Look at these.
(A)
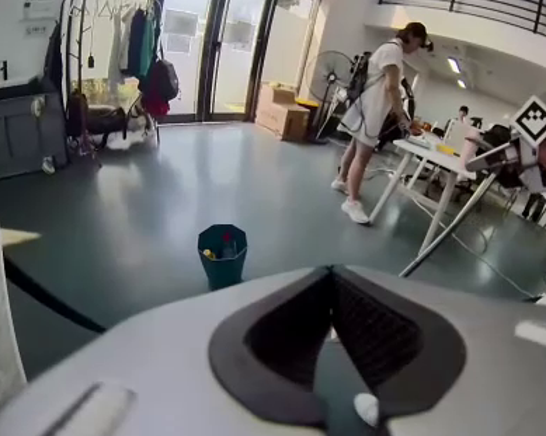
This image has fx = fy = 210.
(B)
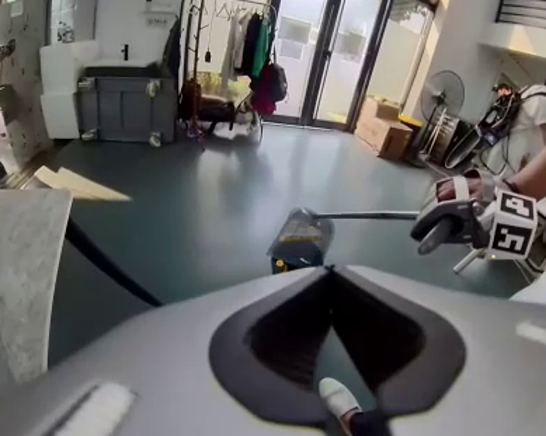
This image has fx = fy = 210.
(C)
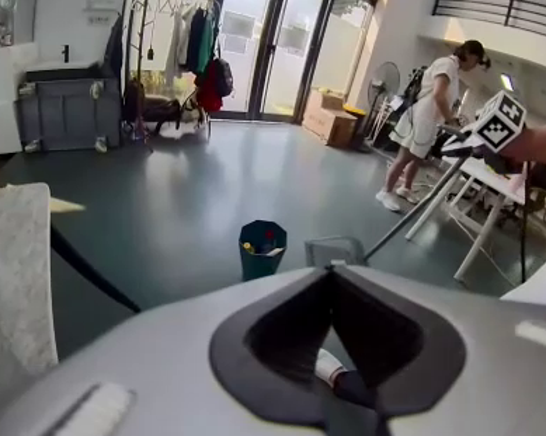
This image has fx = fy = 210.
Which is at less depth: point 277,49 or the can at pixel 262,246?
can at pixel 262,246
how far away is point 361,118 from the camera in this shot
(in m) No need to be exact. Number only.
3.0
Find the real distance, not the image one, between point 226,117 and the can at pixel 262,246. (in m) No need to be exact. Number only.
2.4
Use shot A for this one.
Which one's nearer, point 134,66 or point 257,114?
point 134,66
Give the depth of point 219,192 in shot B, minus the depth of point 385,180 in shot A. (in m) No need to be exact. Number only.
-0.8
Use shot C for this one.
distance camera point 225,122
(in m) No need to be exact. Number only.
2.8
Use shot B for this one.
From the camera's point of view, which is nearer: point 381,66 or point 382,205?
point 382,205
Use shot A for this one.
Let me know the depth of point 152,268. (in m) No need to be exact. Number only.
1.1
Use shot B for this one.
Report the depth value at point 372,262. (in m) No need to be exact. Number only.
1.2
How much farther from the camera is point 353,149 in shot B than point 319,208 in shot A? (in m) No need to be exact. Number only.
0.8
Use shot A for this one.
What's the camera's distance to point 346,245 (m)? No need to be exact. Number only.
1.4
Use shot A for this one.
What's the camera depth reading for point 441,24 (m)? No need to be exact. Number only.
1.8
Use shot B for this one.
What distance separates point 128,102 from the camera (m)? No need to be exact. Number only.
1.8
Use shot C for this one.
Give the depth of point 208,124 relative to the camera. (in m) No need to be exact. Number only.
2.4
